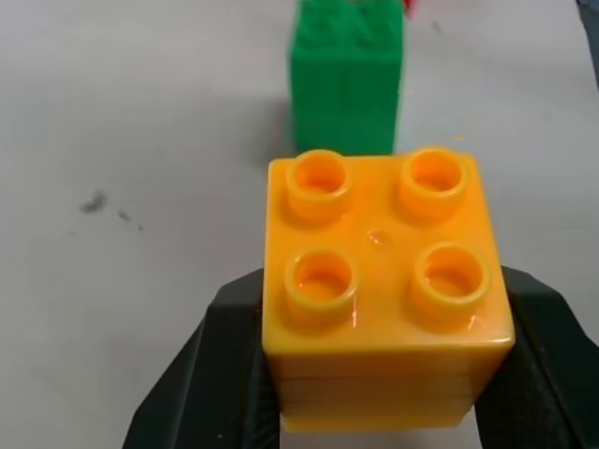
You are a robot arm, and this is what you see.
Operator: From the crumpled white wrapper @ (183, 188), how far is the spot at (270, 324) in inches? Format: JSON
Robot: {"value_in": null}
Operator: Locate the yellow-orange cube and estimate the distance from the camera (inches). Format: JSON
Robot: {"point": [384, 283], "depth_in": 3.0}
